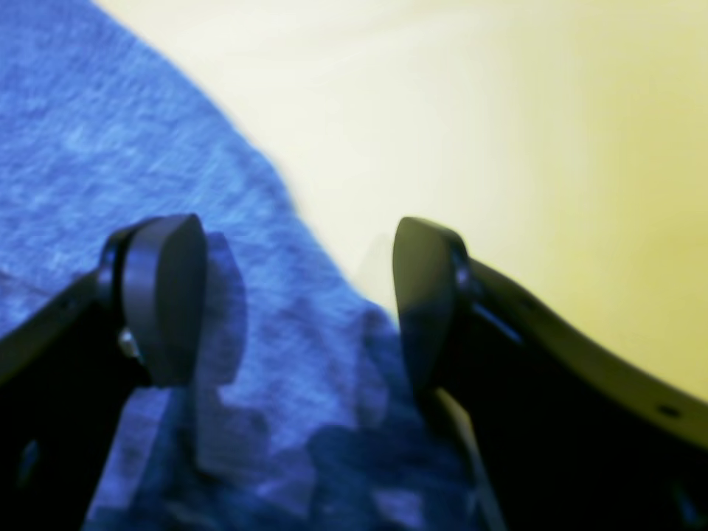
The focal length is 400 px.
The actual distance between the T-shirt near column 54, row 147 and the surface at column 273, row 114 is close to 7.8 centimeters.
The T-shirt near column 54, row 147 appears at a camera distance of 12.9 centimeters.
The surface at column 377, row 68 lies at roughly 12.5 centimeters from the camera.
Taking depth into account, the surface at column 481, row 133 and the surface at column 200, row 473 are 12.6 centimeters apart.
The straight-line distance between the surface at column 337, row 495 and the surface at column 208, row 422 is 4.1 centimeters.
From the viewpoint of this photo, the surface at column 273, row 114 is 12.4 centimeters away.
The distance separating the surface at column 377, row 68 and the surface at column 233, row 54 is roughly 4.7 centimeters.
